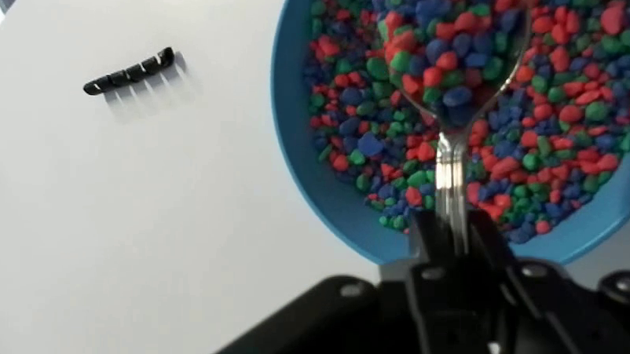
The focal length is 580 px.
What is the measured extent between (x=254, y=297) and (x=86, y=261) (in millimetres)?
154

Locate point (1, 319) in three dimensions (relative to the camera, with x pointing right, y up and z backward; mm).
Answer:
(-263, -121, -503)

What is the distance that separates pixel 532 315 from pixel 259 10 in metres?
0.286

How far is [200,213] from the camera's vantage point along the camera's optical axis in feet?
1.275

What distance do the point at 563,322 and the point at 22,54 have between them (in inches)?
18.40

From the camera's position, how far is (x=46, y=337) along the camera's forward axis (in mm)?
476

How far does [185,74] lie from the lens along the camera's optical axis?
0.385 meters

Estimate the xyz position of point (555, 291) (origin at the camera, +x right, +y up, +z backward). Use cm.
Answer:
(5.0, -2.4, -11.6)

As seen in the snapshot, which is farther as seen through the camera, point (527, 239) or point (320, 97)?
point (320, 97)

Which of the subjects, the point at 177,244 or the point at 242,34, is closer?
the point at 242,34

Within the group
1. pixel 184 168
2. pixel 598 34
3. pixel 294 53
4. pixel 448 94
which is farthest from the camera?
pixel 184 168

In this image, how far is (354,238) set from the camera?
26.2cm

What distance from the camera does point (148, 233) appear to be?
1.355 feet

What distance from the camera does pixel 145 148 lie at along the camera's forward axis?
0.407 metres

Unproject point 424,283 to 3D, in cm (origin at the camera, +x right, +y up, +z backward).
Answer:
(2.4, -2.3, -12.3)

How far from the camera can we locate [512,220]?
0.245 metres

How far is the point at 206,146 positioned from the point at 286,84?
4.77 inches

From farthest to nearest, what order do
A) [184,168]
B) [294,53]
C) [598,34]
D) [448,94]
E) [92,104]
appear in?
1. [92,104]
2. [184,168]
3. [294,53]
4. [598,34]
5. [448,94]

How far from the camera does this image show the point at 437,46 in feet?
0.521

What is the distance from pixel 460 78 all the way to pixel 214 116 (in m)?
0.242

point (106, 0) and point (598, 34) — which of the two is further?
point (106, 0)

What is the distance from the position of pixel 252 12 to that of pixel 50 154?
0.208 meters

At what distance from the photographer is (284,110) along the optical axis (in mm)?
276
